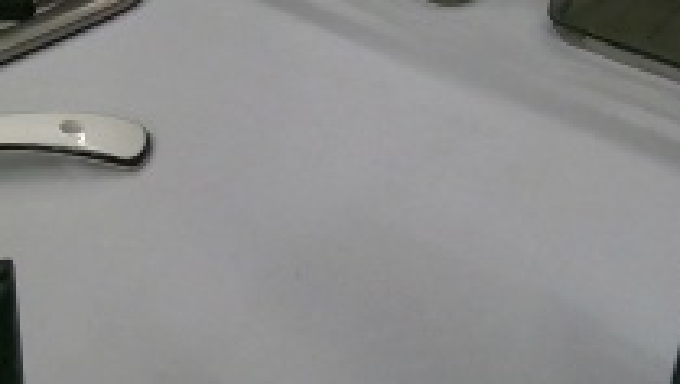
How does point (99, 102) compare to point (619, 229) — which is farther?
point (99, 102)

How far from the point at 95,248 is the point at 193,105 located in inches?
2.22

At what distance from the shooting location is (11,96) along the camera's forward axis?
0.718 feet

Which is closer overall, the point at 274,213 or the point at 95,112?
the point at 274,213

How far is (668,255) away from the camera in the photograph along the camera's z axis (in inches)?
6.22

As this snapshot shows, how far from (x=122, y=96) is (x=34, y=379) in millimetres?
97

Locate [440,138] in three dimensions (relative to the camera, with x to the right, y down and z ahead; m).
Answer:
(0.026, -0.014, 0.189)

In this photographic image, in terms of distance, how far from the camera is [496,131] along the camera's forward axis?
0.622 feet

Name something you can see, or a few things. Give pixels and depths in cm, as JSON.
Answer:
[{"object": "white table", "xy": [366, 248], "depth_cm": 16.5}]

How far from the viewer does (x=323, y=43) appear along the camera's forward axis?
0.22 meters

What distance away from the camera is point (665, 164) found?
17.7 centimetres

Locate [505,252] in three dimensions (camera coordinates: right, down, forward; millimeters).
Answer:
(36, 14, 161)

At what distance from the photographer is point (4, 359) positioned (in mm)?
74

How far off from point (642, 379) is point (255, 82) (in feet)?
0.43

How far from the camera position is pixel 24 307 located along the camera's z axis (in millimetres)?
158

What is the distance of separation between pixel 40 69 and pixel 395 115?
0.12 m

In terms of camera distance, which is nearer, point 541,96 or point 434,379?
point 434,379

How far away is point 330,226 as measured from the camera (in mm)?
171
